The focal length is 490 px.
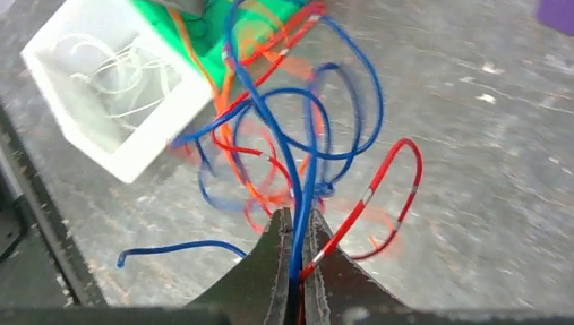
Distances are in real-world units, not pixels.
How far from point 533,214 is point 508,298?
58 millimetres

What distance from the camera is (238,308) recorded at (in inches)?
3.03

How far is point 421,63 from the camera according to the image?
1.280ft

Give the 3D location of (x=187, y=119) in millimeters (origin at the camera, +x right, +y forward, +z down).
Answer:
(-89, 444, -39)

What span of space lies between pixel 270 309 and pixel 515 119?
32.1 centimetres

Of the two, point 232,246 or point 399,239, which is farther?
point 232,246

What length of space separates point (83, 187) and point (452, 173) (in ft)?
1.222

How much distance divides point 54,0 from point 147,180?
335mm

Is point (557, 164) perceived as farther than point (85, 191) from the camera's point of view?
No

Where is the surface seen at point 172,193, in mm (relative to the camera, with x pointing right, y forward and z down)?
(-106, 462, 29)

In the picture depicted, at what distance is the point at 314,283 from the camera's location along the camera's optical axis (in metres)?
0.089

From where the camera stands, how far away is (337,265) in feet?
0.322

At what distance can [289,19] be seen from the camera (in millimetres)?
463

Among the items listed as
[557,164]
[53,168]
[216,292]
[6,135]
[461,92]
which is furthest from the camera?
[6,135]

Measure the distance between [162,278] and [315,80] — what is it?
22.1 centimetres

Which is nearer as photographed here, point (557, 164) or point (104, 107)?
point (557, 164)

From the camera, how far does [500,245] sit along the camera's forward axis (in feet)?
1.062

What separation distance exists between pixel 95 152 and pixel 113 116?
0.089 meters

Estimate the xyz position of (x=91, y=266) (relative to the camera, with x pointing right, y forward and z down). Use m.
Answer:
(-0.189, 0.479, 0.101)

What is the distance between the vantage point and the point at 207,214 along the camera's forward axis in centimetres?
43.7

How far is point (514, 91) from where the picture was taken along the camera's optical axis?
35.1 centimetres

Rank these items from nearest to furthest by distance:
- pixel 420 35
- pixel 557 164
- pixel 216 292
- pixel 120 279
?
1. pixel 216 292
2. pixel 557 164
3. pixel 420 35
4. pixel 120 279

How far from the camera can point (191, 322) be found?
3.4 centimetres
